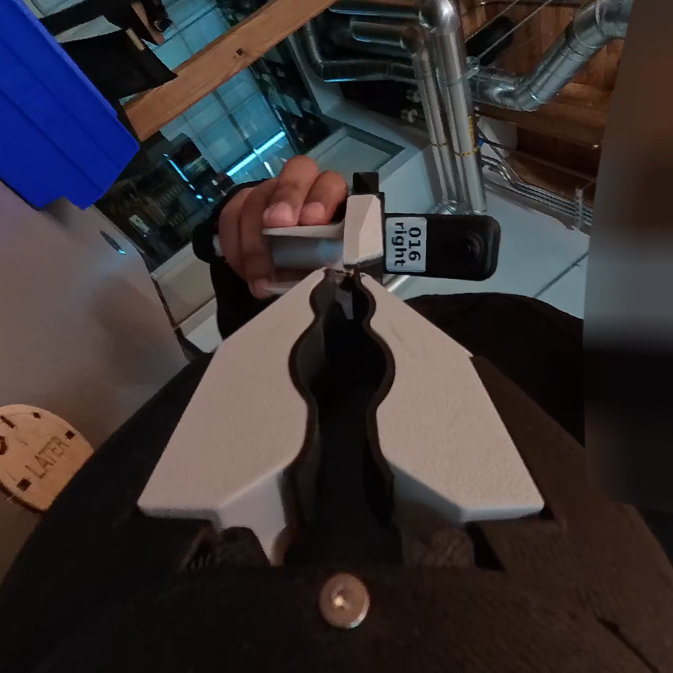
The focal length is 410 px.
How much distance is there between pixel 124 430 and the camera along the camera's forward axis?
0.080 metres

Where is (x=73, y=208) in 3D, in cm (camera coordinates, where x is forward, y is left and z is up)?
(46.0, 28.7, 14.1)

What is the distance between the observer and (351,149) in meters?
3.890

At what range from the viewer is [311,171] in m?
0.232

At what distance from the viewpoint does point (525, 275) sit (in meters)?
2.952

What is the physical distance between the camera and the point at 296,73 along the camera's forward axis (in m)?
4.647

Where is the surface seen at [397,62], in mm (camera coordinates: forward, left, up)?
(2975, -467, 2045)

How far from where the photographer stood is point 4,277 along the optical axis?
0.783 feet

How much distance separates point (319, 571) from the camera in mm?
55

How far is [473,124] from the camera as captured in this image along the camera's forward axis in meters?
2.704

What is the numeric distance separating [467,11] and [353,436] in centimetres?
368.6

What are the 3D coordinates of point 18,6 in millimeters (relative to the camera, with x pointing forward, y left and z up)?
(278, 213, 223)

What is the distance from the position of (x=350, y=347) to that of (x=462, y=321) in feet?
0.365

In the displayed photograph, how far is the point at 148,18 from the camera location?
127.4 centimetres

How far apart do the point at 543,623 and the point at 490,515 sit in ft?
0.054

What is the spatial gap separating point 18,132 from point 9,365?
23.4 cm
